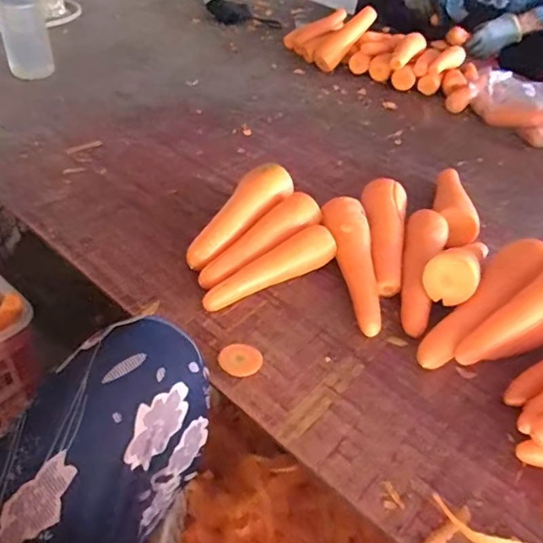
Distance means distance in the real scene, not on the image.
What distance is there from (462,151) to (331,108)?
25.8cm

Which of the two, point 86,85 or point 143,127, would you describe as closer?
point 143,127

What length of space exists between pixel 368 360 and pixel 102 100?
733 millimetres

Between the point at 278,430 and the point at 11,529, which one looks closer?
the point at 11,529

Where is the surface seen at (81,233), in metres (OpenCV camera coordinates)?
(-0.241, -0.049, 0.656)

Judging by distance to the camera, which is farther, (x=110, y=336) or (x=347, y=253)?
(x=347, y=253)

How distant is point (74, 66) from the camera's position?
1.053m

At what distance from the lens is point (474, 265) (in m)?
0.562

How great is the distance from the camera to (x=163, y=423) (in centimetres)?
41.1

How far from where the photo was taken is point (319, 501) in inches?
24.43

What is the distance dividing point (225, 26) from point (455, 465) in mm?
1194

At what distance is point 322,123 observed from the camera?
0.946 meters

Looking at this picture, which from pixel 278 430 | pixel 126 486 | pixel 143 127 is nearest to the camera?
pixel 126 486

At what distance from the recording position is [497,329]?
0.540 metres

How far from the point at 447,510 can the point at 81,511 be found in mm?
292

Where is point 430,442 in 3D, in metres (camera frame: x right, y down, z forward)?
(0.150, 0.162, 0.489)

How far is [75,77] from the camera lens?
1.018 metres

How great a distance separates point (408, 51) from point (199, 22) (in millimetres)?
524

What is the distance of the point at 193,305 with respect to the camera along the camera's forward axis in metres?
0.584

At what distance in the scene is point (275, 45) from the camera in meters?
1.219

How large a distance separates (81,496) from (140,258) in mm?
323

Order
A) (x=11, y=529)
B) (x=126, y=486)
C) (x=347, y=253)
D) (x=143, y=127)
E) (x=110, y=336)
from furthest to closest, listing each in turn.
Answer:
(x=143, y=127), (x=347, y=253), (x=110, y=336), (x=126, y=486), (x=11, y=529)

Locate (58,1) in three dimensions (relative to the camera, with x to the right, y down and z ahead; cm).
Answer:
(-52.5, -66.4, 127.3)
